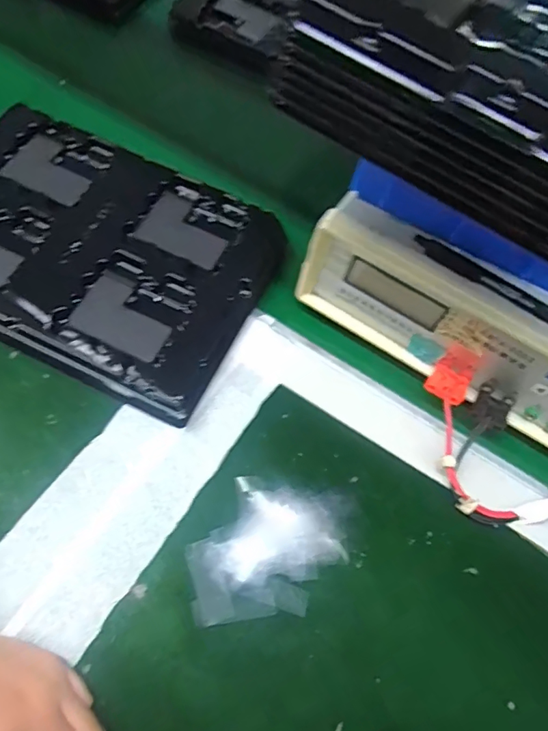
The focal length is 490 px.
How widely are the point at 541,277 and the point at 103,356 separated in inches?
12.73

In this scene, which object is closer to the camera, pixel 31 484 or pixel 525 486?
pixel 31 484

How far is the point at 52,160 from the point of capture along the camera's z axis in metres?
0.458

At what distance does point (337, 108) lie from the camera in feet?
0.863

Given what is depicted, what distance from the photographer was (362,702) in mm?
309

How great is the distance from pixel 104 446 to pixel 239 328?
0.490 ft

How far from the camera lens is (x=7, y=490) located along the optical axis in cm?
33.4

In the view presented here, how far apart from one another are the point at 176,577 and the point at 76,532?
0.078 m

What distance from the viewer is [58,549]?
321 mm

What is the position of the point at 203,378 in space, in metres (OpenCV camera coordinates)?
(-0.057, 0.011, 0.388)

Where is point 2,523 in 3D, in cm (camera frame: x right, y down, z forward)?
(-18.9, 11.0, 32.1)

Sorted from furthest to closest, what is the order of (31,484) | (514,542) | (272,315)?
(272,315)
(514,542)
(31,484)

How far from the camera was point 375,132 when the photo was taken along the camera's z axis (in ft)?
0.856

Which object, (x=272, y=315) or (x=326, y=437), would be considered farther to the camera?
(x=272, y=315)

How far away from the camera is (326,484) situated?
38.0 centimetres

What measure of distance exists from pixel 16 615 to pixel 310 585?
197 millimetres

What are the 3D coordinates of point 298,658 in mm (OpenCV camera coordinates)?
(16, 195, 313)

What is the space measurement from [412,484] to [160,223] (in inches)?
12.24

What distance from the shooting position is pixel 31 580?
0.308 meters

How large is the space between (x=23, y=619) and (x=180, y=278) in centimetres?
28.0

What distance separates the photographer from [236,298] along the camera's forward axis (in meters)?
0.419

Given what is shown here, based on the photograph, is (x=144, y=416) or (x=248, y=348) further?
(x=248, y=348)

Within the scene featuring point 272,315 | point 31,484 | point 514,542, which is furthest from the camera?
point 272,315
